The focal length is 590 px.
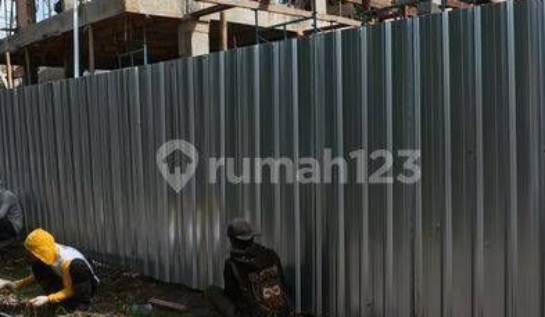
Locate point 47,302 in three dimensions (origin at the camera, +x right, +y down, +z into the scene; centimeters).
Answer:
(-215, 138, 566)

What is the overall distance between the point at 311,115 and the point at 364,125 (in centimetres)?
52

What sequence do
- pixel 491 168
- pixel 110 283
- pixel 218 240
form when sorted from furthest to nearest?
pixel 110 283 > pixel 218 240 > pixel 491 168

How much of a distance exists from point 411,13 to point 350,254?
26.0 ft

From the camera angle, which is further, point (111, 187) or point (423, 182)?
point (111, 187)

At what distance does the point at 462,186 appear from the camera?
3735 mm

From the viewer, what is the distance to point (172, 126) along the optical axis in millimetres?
5913

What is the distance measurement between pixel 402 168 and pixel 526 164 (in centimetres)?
84

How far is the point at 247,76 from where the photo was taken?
16.7 feet

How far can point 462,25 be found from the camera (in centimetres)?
367

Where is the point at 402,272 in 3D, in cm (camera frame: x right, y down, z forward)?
(92, 80, 409)

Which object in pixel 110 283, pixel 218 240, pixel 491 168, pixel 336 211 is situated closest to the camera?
pixel 491 168

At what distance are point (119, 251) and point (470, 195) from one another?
438cm

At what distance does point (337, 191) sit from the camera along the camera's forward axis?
14.6 ft

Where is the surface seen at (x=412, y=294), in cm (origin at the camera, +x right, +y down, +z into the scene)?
(98, 95, 405)

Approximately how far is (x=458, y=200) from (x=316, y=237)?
129 centimetres

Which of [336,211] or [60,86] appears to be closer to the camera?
[336,211]

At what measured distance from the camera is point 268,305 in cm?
445

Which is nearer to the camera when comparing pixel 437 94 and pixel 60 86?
pixel 437 94

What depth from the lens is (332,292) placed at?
4.60 metres

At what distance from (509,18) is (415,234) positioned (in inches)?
59.9

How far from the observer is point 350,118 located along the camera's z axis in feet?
14.2

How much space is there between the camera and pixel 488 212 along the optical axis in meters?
3.63
